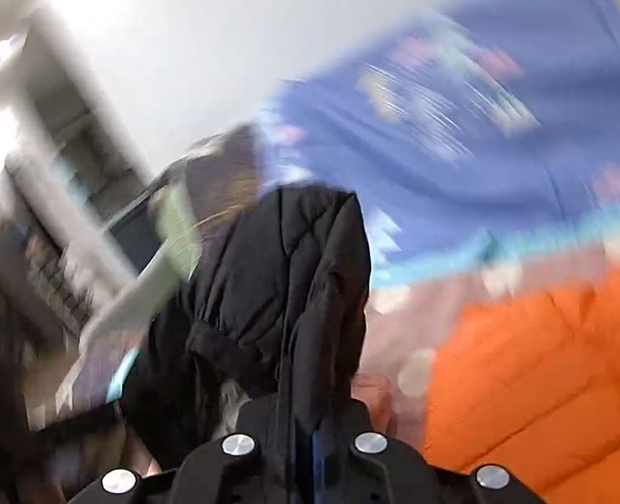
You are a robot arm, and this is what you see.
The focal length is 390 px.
For this image, determine the depth of point [186, 53]. I need it in centimetres. Format: JSON
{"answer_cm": 112.2}
Which is nearer to us in this shot, point [407, 121] or point [239, 46]? Format: JSON
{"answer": "point [407, 121]"}
Determine whether point [445, 309] is positioned farther from the camera than point [207, 81]. Format: JSON
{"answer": false}
what is distance of point [227, 210] to the camera
I need it in centimetres. Format: JSON
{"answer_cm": 118.4}
distance from point [227, 210] to point [239, 46] (centimetres)? Format: JSON
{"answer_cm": 50.7}
Estimate how far point [207, 81] lies from point [84, 189] in the physical scene. I need it in centimetres. Format: JSON
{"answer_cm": 220.1}
please estimate depth for point [84, 189]
I need it in centimetres. Format: JSON
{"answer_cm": 276.0}
